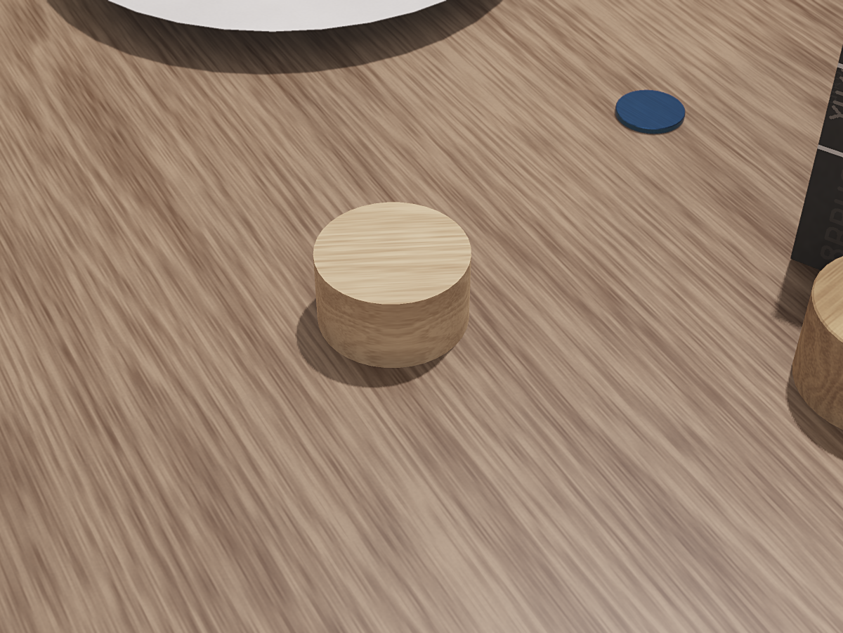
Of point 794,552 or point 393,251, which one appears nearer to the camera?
point 794,552

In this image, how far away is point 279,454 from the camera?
1.026 ft

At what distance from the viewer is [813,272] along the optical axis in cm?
36.0

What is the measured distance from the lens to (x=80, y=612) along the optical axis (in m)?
0.281

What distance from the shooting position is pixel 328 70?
16.96 inches

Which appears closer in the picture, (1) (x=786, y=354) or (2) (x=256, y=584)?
(2) (x=256, y=584)

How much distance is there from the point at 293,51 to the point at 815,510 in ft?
0.749

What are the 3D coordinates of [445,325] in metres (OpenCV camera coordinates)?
(0.006, 0.002, 0.330)

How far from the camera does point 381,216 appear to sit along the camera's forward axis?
34.3cm

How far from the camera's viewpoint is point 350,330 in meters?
0.328

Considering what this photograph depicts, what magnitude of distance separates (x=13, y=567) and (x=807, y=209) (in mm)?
212

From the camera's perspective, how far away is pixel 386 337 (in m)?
0.326

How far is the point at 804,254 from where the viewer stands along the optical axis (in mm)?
359

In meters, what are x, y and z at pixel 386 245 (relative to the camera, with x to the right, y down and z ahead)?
(-0.009, -0.018, 0.335)

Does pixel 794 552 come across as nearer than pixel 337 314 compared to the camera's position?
Yes

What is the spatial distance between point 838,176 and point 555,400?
9.2 centimetres

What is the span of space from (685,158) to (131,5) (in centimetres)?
18.1
